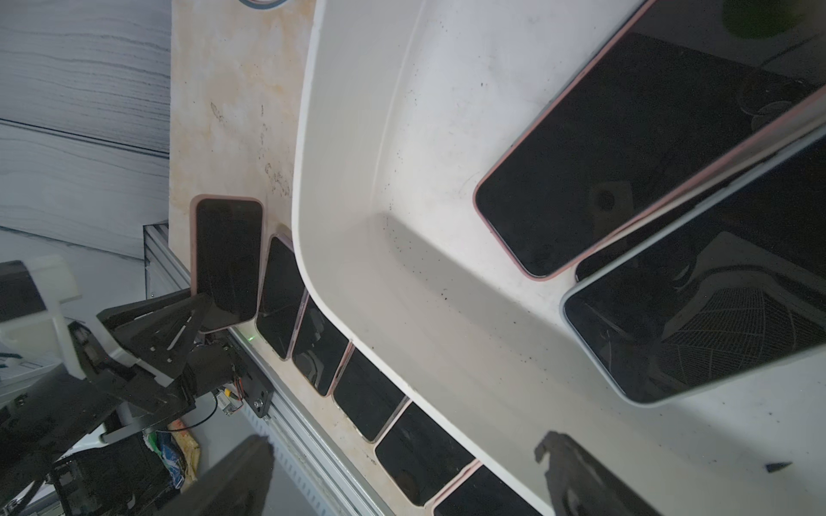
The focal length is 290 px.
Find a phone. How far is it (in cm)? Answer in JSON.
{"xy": [228, 219], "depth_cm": 30.1}
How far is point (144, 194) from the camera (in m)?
0.50
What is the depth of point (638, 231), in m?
0.15
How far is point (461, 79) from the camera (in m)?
0.20
